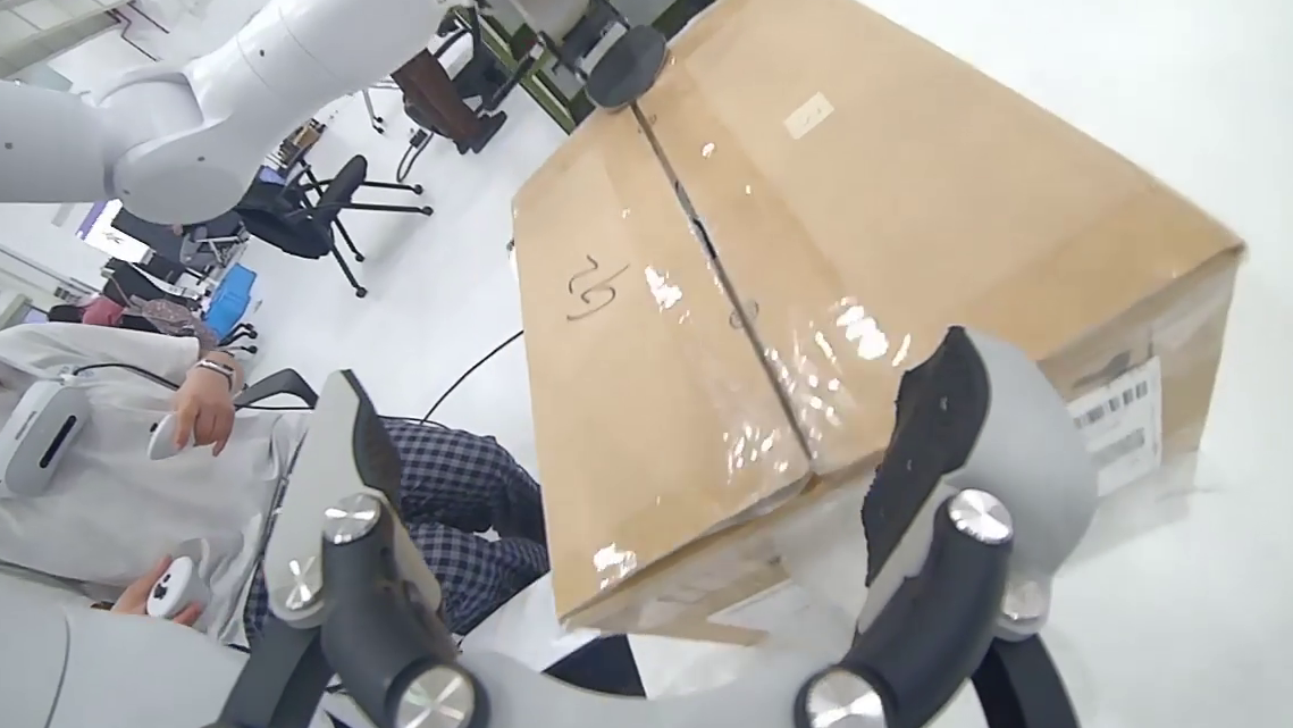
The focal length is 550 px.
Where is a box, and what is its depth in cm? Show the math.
Position in the image: (831, 191)
Edges: (533, 392), (1123, 159)
Apparent size = sqrt((1123 - 533)^2 + (392 - 159)^2) = 634 px
Real size: about 25.2 cm
Distance = focal length * real size / apparent size = 550 * 25.2 / 634 = 21.9 cm
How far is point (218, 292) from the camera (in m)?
3.896
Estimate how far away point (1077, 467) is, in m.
0.073
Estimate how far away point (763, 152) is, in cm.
25.2
